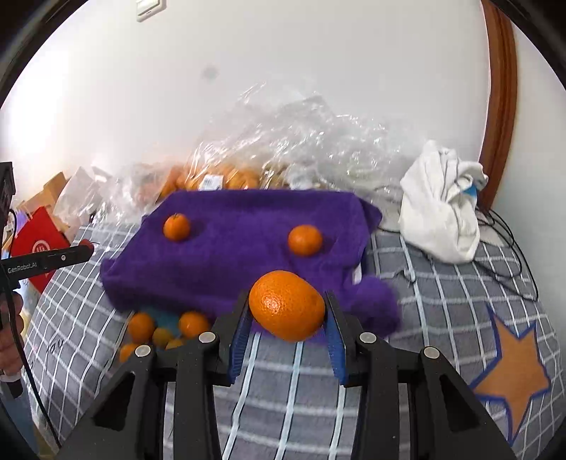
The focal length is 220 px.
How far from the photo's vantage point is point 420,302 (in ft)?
0.65

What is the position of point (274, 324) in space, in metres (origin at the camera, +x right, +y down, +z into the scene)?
(-0.006, 0.038, 0.094)

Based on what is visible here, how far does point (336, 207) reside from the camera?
1.038 ft

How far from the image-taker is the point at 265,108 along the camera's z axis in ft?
1.25

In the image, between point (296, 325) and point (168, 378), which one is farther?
point (296, 325)

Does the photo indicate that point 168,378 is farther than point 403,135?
No

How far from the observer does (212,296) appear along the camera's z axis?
0.24 metres

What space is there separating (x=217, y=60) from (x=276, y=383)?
0.54m

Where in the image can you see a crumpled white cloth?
(439, 209)

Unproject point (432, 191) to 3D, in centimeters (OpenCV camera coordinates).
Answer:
(19.5, -6.6, 24.0)

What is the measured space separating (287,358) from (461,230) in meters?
0.27

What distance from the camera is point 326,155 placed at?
0.38 m

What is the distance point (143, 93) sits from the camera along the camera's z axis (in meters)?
0.36

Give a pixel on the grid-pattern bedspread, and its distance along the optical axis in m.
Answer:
(442, 318), 0.185 m

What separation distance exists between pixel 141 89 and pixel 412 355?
0.66 meters

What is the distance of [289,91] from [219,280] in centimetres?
37.4

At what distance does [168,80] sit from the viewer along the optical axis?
0.35 meters

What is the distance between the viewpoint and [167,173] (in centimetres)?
42.0

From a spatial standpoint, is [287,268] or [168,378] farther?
[287,268]
